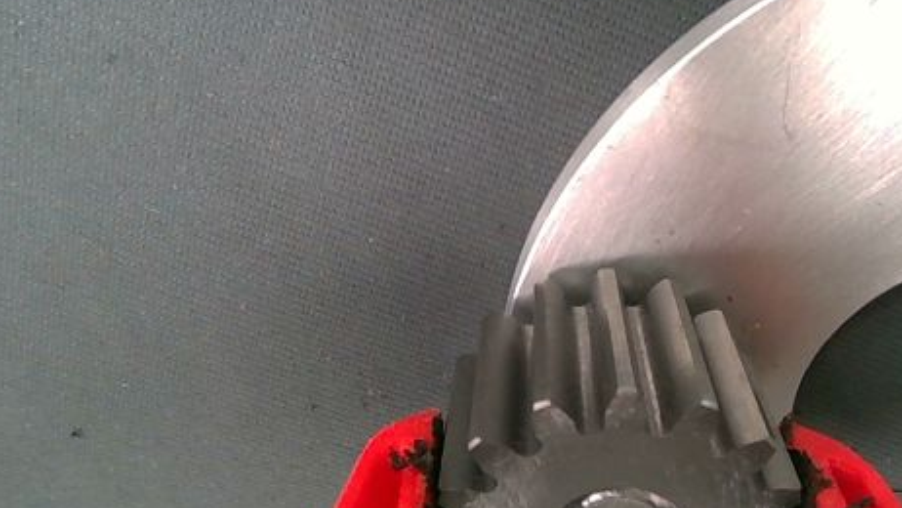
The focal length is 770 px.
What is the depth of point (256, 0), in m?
0.10
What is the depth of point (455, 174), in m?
0.11
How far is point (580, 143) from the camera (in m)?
0.10
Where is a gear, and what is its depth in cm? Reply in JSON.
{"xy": [617, 465], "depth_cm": 8.0}
